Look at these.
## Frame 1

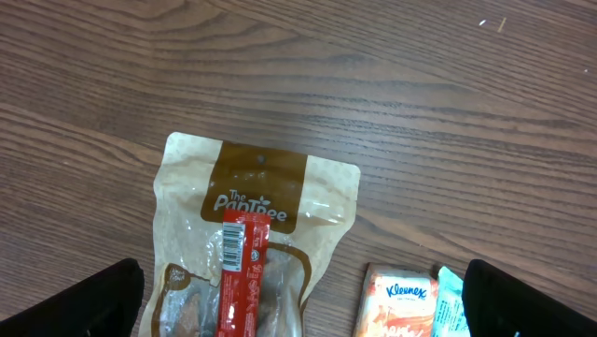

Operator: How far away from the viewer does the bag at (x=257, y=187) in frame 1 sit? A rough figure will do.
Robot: 0.23 meters.
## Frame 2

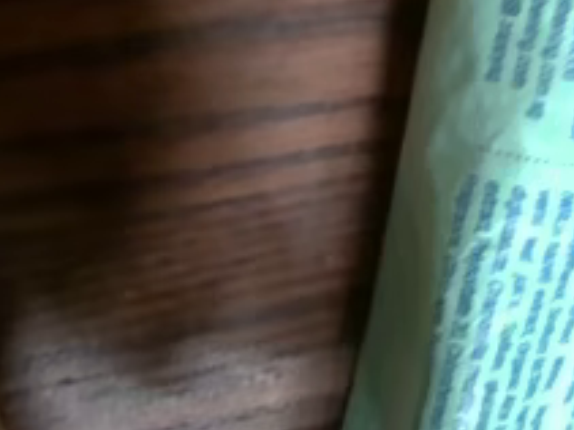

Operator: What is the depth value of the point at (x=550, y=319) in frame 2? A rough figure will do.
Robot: 0.09 meters.
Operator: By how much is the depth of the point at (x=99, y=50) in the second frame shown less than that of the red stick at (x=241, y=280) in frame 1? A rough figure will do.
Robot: 0.12 meters.
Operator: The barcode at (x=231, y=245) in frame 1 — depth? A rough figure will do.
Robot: 0.21 meters.
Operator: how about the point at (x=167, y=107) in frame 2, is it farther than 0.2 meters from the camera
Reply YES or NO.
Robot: NO.
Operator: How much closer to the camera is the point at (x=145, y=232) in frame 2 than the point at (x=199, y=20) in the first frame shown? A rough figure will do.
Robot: 0.14 meters.
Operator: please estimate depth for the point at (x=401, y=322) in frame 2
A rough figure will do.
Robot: 0.10 meters.
